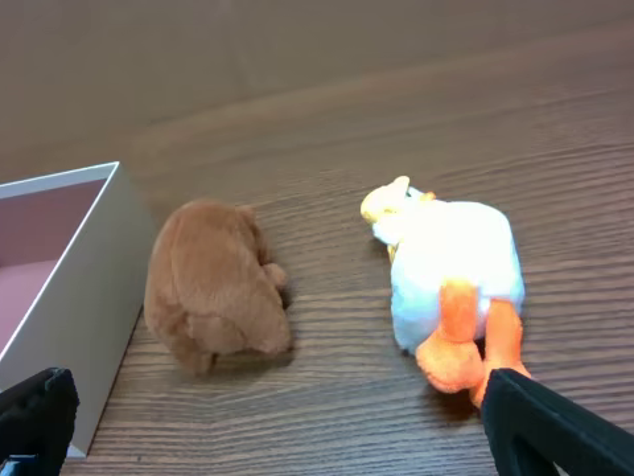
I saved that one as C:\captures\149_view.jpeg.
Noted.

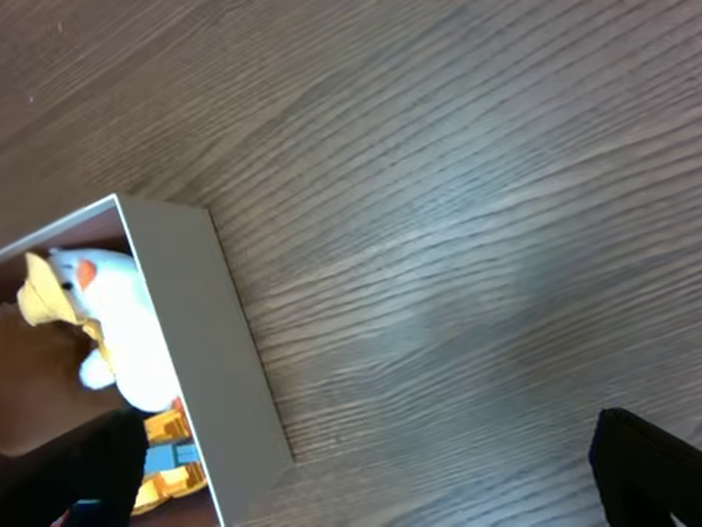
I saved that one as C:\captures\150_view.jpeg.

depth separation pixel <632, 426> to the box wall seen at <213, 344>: 21.6 cm
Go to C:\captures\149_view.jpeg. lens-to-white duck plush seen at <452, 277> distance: 22.1 cm
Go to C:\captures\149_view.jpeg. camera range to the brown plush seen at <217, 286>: 24.2 cm
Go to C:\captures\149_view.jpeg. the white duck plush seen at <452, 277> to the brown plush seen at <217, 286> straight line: 12.6 cm
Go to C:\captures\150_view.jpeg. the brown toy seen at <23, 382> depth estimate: 30.0 cm
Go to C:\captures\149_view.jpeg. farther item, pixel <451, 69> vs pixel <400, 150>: Pixel <451, 69>
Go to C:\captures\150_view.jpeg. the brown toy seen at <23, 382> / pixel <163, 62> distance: 24.6 cm
